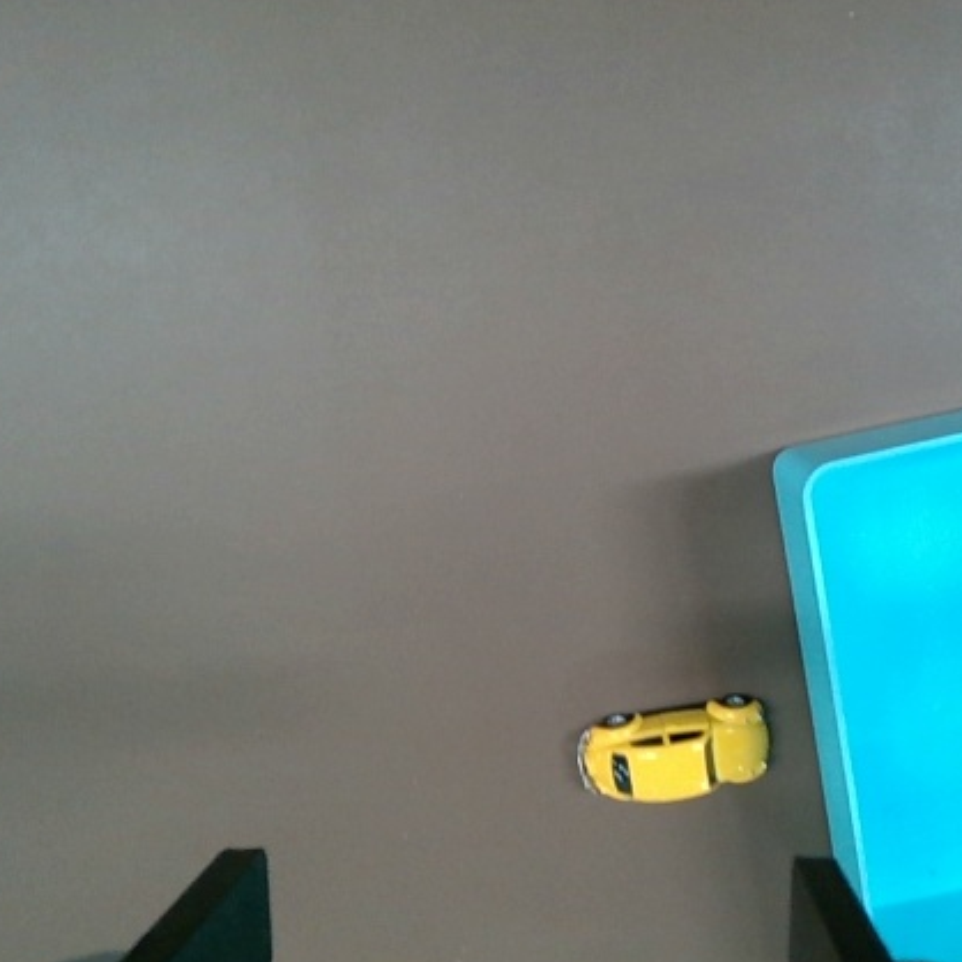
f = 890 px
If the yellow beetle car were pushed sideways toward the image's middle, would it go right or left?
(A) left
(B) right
(A)
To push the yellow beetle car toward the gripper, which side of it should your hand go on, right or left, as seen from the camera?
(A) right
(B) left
(A)
